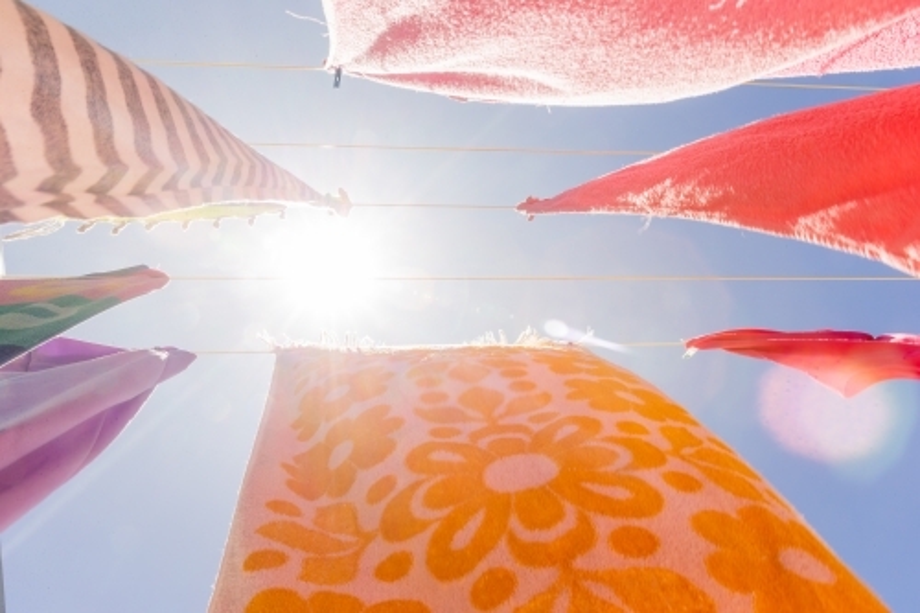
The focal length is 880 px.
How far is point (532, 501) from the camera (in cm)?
100.7
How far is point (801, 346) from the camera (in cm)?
124.3
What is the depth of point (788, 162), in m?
1.047
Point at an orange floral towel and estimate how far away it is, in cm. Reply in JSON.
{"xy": [503, 496], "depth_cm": 101.9}
